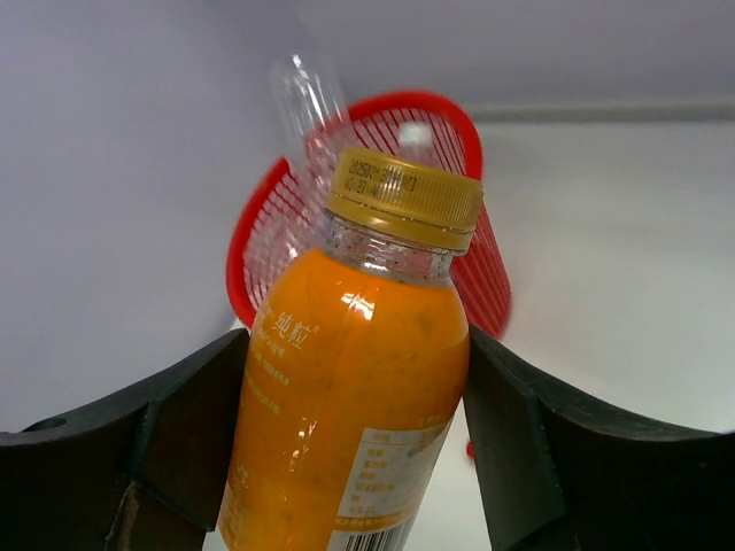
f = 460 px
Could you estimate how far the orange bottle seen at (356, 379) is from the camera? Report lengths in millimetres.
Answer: About 101 millimetres from the camera.
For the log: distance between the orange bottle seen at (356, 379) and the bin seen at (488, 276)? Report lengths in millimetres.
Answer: Somewhere around 323 millimetres.
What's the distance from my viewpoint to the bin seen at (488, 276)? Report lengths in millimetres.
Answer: 404 millimetres, roughly.
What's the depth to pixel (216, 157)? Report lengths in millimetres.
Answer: About 681 millimetres from the camera.
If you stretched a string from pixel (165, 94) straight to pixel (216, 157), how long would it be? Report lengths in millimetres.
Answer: I get 108 millimetres.
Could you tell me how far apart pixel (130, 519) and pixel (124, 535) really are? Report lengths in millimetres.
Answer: I get 3 millimetres.
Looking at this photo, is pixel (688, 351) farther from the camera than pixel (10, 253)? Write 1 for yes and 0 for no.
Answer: 0
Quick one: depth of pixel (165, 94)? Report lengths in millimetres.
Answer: It's 611 millimetres away.
